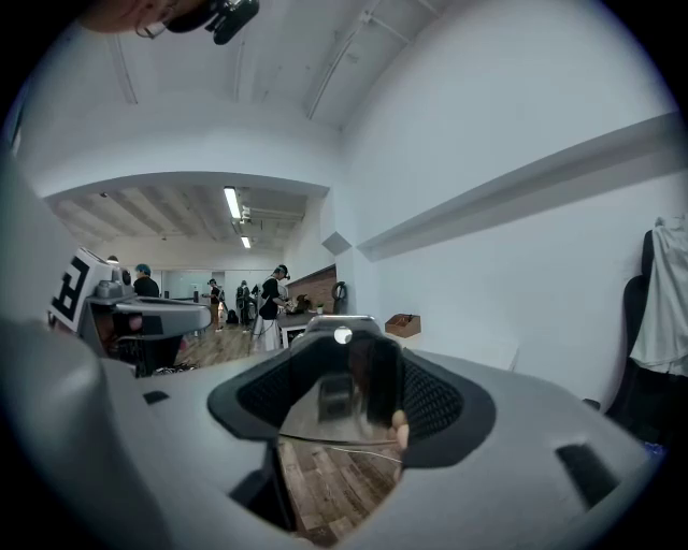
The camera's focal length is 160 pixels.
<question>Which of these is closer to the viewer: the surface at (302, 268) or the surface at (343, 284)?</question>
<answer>The surface at (343, 284)</answer>
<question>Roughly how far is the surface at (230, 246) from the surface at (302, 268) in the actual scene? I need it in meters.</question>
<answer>3.63 m</answer>
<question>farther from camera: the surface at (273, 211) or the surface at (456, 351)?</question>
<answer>The surface at (273, 211)</answer>
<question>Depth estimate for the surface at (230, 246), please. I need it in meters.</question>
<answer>5.02 m</answer>
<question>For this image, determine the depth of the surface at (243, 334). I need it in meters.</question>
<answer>3.59 m</answer>
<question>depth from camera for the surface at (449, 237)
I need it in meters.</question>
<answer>0.85 m</answer>
